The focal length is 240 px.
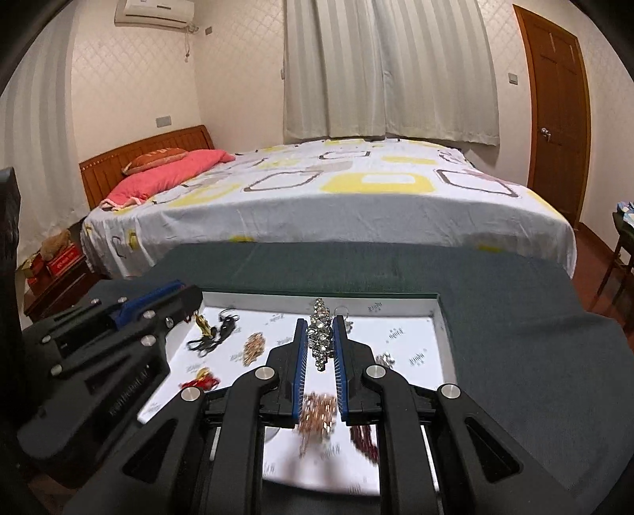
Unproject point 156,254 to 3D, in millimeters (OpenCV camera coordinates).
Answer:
(-571, -39, 705)

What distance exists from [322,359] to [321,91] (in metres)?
1.90

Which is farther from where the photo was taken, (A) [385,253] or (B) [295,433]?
(A) [385,253]

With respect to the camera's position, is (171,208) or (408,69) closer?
(171,208)

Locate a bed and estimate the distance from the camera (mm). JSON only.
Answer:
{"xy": [337, 198], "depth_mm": 485}

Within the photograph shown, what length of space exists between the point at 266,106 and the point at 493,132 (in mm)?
1794

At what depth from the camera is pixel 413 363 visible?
0.22 m

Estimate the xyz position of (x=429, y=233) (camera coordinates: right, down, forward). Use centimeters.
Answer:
(21.6, -6.4, 44.7)

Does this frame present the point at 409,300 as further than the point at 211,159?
No

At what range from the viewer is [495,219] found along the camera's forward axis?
39.3 cm

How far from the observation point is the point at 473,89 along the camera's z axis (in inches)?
43.74

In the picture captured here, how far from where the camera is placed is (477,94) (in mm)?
1125

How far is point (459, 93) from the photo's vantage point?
3.816 ft

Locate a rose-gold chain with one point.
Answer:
(317, 416)

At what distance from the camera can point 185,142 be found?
1.65m

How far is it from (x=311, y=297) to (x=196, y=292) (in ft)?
0.52

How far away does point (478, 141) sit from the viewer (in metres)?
1.32

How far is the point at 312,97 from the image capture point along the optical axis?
1498mm

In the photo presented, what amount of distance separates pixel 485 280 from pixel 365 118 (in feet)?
5.19
